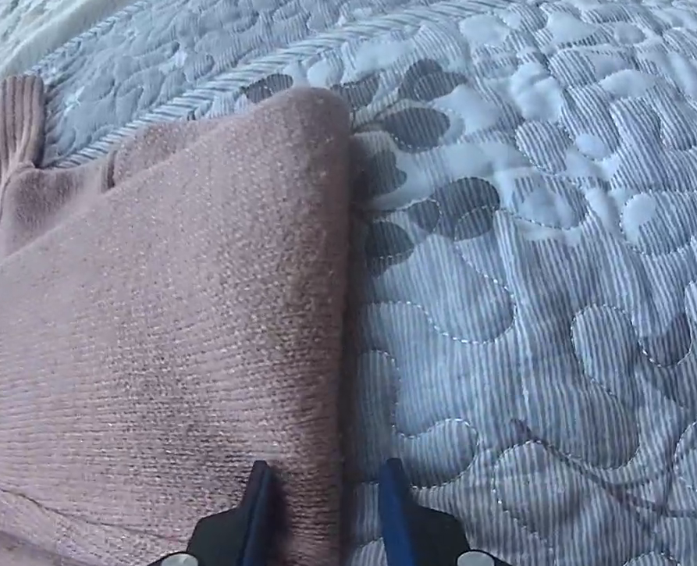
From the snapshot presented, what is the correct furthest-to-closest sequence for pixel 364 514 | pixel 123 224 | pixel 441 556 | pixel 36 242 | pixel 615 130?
pixel 36 242, pixel 123 224, pixel 615 130, pixel 364 514, pixel 441 556

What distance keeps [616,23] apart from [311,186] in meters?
0.142

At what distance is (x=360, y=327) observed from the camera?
129mm

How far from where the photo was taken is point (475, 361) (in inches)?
4.50

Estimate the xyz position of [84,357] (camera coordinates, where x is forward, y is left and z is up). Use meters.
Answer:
(0.149, 0.093, -0.024)

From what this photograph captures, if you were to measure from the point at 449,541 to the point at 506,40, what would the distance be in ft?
0.558

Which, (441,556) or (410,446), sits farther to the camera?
(410,446)

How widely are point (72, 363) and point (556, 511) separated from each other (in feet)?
0.528

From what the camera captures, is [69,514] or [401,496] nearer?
[401,496]

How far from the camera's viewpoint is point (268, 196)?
0.135 metres

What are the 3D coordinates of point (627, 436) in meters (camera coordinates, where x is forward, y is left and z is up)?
(0.095, -0.067, -0.034)

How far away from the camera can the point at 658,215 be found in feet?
0.379

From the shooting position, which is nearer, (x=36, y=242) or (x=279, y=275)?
(x=279, y=275)

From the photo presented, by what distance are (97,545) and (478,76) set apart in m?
0.201

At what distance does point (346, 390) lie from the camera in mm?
123

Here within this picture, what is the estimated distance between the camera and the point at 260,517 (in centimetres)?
9.0

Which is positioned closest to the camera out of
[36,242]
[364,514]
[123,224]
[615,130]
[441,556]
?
[441,556]

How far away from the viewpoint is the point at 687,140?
0.399ft

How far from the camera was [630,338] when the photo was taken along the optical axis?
0.105 metres

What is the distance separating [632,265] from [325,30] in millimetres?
167

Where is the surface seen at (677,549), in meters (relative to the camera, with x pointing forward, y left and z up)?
(0.079, -0.078, -0.058)

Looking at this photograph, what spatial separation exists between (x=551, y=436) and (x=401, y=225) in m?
0.072

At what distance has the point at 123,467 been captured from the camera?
12.4 centimetres
